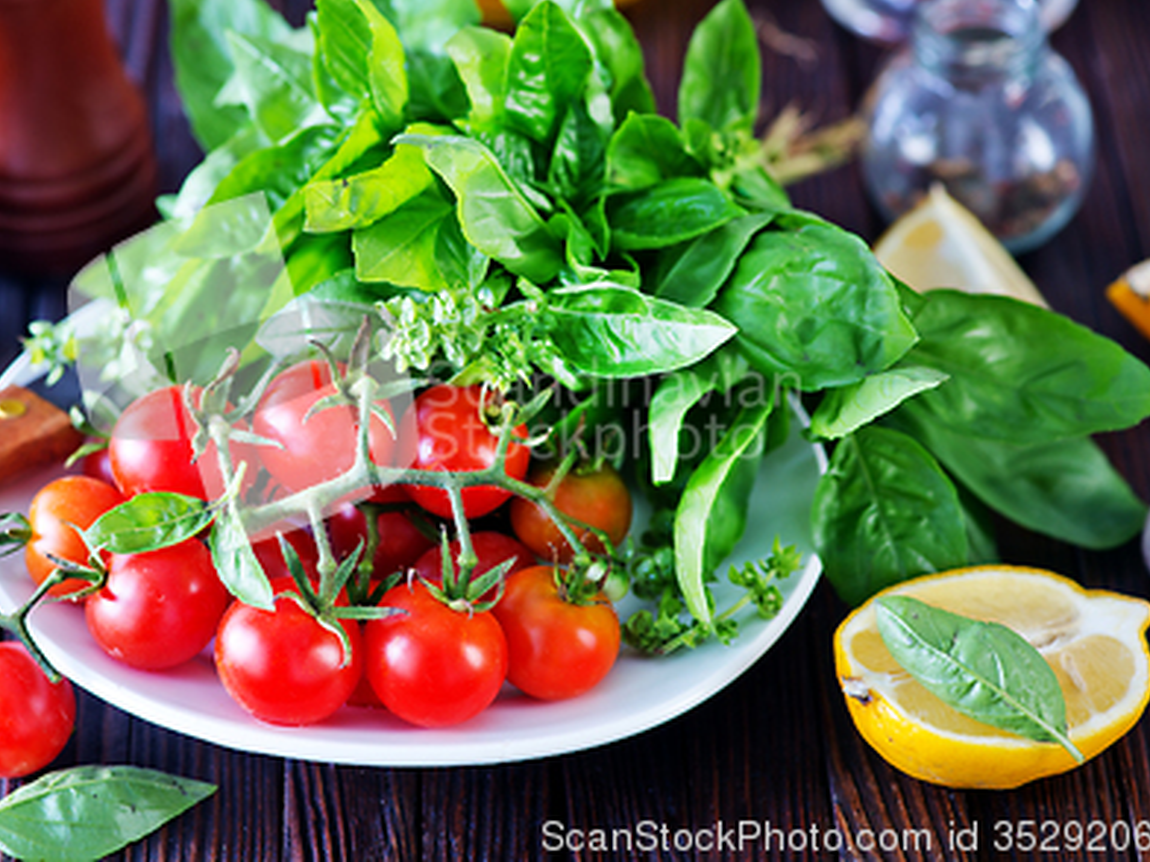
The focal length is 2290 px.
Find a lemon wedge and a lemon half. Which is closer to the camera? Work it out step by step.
Lemon wedge: pixel (951, 253), depth: about 65.7 cm
Lemon half: pixel (1054, 631), depth: about 55.6 cm
Compare the depths: 55.6 < 65.7
Closer: lemon half
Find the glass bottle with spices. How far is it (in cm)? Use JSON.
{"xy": [981, 118], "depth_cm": 69.1}
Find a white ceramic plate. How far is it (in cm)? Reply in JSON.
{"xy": [379, 728], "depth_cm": 53.2}
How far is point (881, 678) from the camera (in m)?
0.54
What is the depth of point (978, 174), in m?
0.69
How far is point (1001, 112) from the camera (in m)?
0.69
